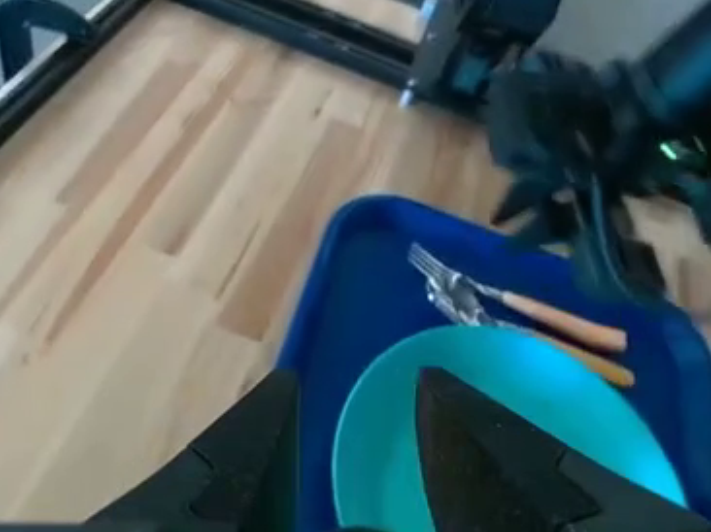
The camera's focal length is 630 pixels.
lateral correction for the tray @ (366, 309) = right
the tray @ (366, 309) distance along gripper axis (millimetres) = 392
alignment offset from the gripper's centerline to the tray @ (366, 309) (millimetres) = 37 right and 140 down
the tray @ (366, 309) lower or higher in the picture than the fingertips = higher
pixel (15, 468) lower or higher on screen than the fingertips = lower
